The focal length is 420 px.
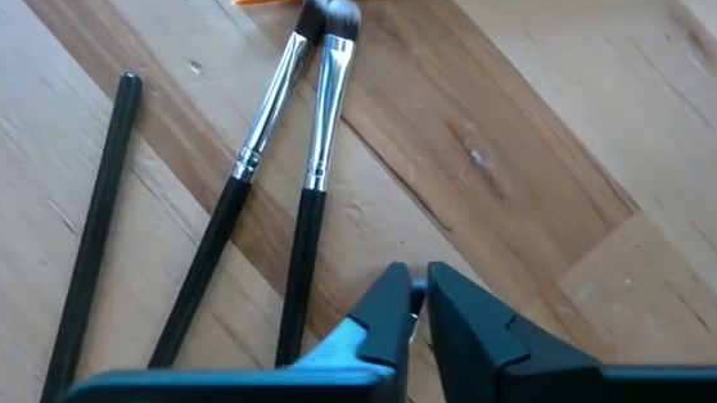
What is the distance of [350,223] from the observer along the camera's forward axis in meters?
0.112

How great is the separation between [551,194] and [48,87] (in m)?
0.141

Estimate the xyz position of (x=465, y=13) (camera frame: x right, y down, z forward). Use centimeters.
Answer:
(2.9, -5.0, 10.9)

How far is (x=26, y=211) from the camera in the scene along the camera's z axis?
121mm

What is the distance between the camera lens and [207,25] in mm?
116

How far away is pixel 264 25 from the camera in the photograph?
0.114 m

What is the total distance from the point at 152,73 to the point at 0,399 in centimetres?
10.0

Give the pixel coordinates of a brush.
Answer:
(414, 299)

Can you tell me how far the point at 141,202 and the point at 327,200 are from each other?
0.051 metres

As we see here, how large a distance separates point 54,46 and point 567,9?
0.140 meters

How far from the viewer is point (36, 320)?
0.395 feet

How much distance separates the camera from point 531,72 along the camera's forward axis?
10.7 centimetres

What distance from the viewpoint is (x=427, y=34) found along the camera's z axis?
0.110m

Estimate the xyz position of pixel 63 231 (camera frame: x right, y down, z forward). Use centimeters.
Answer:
(-8.1, 0.8, 12.0)

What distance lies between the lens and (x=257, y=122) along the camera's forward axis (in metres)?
0.111
